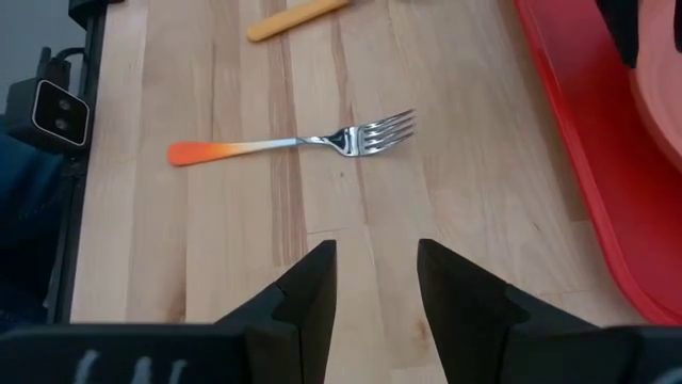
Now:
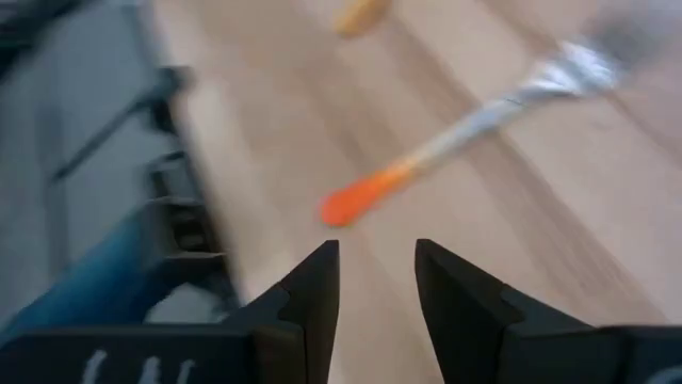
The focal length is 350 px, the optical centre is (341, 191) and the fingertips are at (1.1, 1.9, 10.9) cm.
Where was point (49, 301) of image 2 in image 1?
out of view
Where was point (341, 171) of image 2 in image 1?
[195, 127]
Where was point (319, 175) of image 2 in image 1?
[180, 125]
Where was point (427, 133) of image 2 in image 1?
[259, 132]
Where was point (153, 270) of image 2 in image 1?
[17, 130]
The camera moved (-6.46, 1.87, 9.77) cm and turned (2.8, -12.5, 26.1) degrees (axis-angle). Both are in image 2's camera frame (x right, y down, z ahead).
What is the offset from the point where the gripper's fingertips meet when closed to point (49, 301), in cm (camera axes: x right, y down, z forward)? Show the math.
In image 1: out of view, so can't triangulate
Estimated depth ≈ 21.9 cm
Right of the camera ≈ -18.5 cm
Down from the camera ≈ 6.9 cm
From the fingertips = (right, down, depth) − fingertips = (-18.5, 6.9, 21.9) − (1.1, 1.9, 10.9) = (-19.6, 5.0, 11.0) cm
Between the fingers? no
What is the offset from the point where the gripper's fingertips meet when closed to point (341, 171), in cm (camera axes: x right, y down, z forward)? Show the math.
In image 1: (195, 127)
Lens distortion: small
With the camera's turn undone = (195, 127) rotated by (-2.8, 12.5, -26.1) degrees = (268, 197)
Disparity in x = 268 − 341 = -73 px
Pixels from centre = 268 − 341 = -73 px
Depth = (focal length × move right − pixels from centre × move ahead) / disparity = (350 × (-6.46) − (-73) × 9.77) / (-73) = (-2261 − (-713.21)) / (-73) = -1547.79 / (-73) = 21.2 cm
Right of the camera = (x − centre x) × depth / focal length = (341 − 341) × 21.2 / 350 = 0.0 cm
Down from the camera = (y − centre y) × depth / focal length = (171 − 191) × 21.2 / 350 = -1.2 cm
From the fingertips = (right, down, depth) − fingertips = (0.0, -1.2, 21.2) − (1.1, 1.9, 10.9) = (-1.1, -3.1, 10.3) cm
Between the fingers? no
